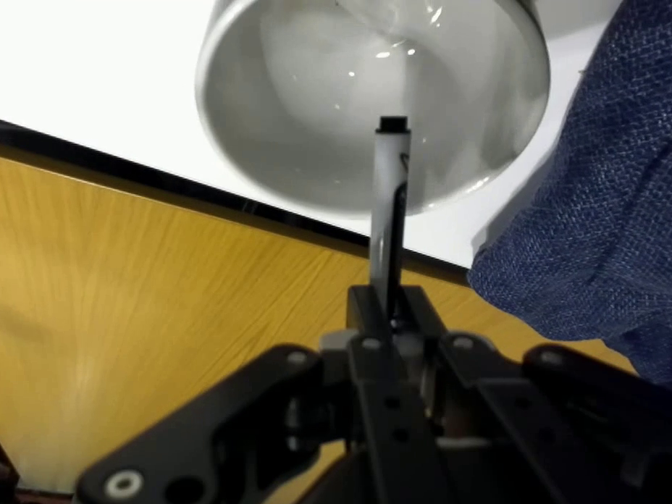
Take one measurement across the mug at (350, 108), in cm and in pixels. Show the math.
Actual span: about 11.9 cm
Endpoints: (198, 108), (544, 108)
Span in the image = 544 - 198 = 346 px
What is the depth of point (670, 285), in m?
0.307
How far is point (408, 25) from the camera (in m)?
0.240
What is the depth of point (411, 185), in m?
0.236
